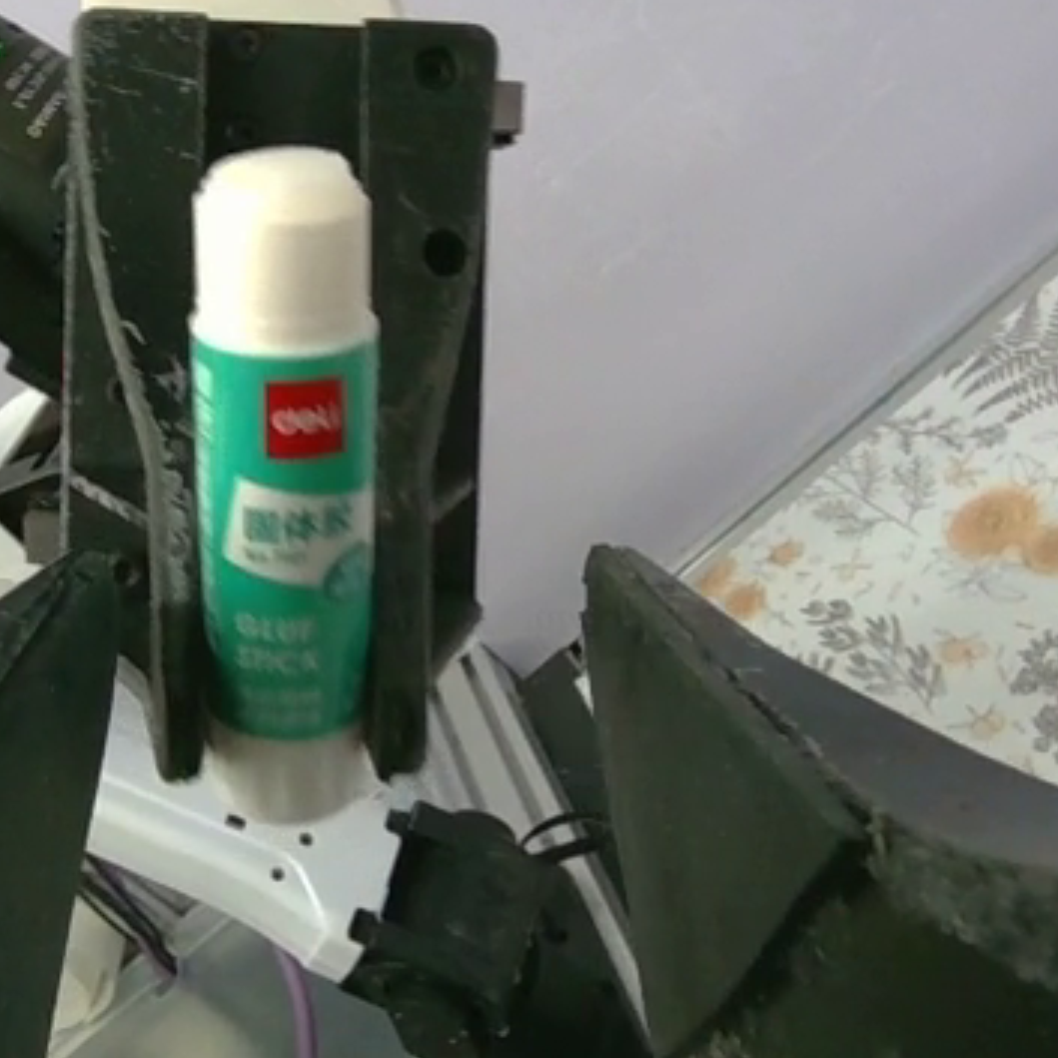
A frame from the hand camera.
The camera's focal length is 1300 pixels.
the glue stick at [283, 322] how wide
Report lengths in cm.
I'd say 1.8 cm.
